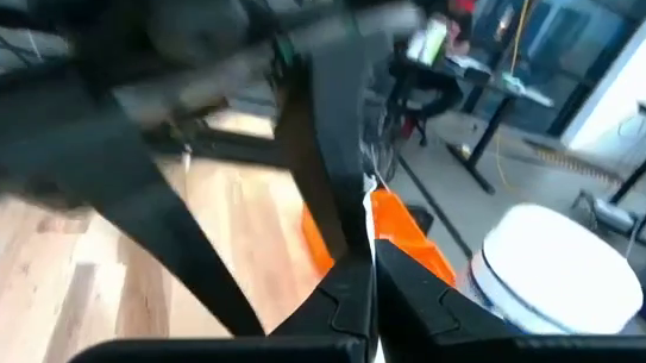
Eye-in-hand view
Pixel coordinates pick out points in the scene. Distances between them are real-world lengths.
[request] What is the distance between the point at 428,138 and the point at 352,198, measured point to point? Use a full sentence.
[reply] The straight-line distance between the point at 428,138 and the point at 352,198 is 360.7 cm.
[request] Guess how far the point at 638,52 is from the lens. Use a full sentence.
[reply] The estimated depth of the point at 638,52 from the camera is 391.1 cm.
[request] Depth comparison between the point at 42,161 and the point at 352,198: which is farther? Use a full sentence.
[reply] Of the point at 42,161 and the point at 352,198, the more distant from the viewpoint is the point at 352,198.
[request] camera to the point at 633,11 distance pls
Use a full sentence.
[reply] The camera's distance to the point at 633,11 comes out to 385.8 cm.
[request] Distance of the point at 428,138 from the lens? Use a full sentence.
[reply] The camera sees the point at 428,138 at a depth of 356.2 cm.
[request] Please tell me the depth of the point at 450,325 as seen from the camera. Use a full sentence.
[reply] From the lens, the point at 450,325 is about 5.9 cm away.
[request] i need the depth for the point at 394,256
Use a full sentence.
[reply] The camera's distance to the point at 394,256 comes out to 9.0 cm.
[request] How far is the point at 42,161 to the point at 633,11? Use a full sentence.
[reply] The Euclidean distance from the point at 42,161 to the point at 633,11 measures 530.9 cm.
